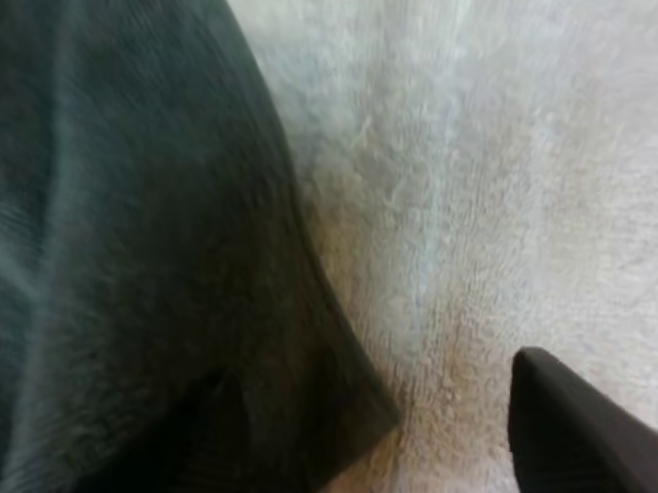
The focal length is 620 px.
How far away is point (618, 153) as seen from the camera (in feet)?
0.57

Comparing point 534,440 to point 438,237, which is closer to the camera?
point 534,440

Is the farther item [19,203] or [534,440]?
[19,203]

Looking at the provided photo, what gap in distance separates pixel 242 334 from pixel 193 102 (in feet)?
0.20

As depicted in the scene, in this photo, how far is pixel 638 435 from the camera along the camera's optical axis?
0.08m

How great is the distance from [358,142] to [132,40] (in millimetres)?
64

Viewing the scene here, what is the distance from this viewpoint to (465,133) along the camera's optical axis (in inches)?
6.84

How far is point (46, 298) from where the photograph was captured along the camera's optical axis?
155 millimetres

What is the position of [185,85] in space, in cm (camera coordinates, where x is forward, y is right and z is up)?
(16.0, -3.9, 4.3)

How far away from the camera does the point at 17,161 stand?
0.16m

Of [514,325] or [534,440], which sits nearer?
[534,440]

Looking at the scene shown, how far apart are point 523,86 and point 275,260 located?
84 millimetres

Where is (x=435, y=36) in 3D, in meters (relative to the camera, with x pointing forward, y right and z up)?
(0.174, 0.027, 0.061)

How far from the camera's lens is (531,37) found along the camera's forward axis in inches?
6.85

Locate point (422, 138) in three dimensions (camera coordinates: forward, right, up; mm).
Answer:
(174, 23, 33)

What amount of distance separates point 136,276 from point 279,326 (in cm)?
3.7

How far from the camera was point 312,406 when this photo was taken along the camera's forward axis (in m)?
0.16

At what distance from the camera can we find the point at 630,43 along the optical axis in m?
0.17

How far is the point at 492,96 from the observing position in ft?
0.57

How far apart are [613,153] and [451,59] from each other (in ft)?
0.17

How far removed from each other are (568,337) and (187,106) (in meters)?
0.12
